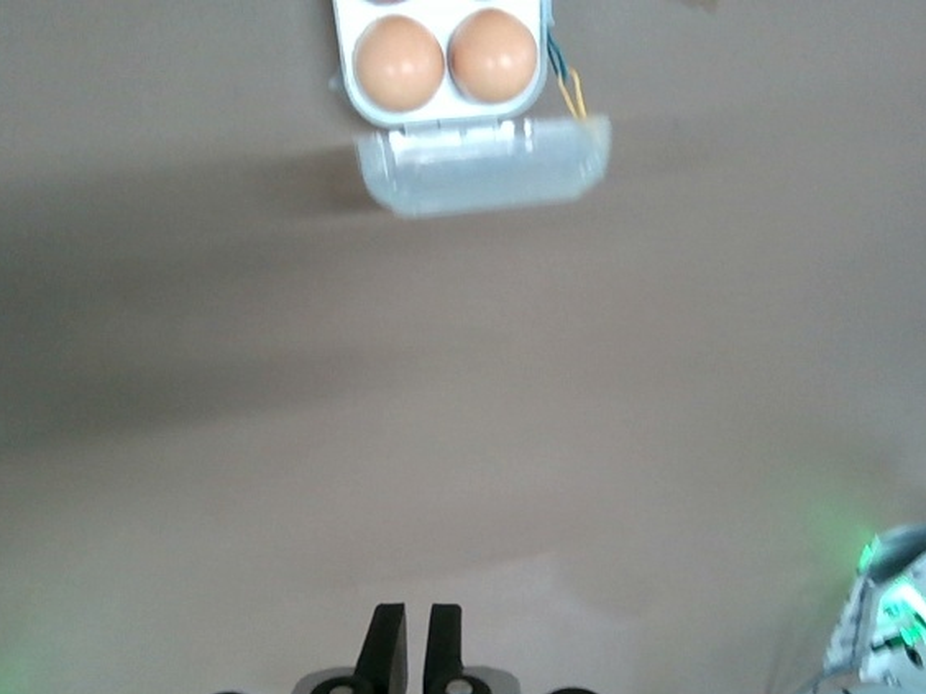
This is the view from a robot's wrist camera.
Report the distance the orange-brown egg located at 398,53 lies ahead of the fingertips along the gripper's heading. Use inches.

Approx. 5.4 inches.

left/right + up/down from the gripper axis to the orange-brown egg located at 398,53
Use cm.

The gripper should go 1.8 centimeters left and 20.7 centimeters up.

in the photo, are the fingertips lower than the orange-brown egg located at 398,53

Yes.

